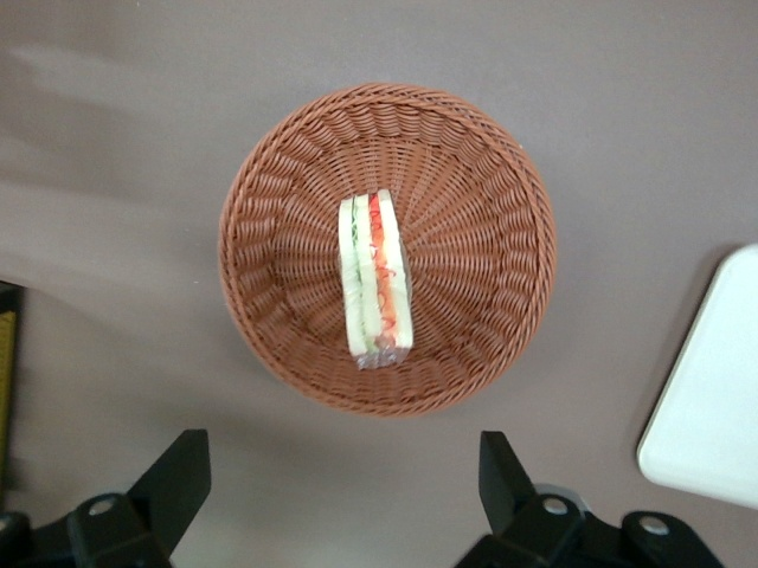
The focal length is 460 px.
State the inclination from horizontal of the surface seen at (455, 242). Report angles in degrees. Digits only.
1
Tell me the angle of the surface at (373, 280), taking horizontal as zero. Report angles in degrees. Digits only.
40
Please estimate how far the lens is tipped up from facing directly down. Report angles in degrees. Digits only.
13
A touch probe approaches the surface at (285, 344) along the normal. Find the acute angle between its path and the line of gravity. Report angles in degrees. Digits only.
59
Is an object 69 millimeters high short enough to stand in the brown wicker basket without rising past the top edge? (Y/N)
N
